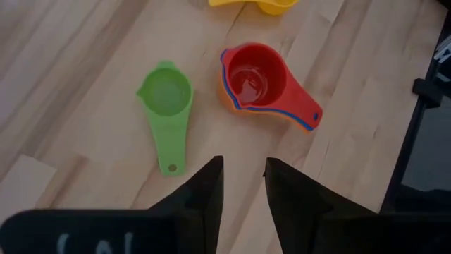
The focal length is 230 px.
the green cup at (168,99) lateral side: left
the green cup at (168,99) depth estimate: 11.0 in
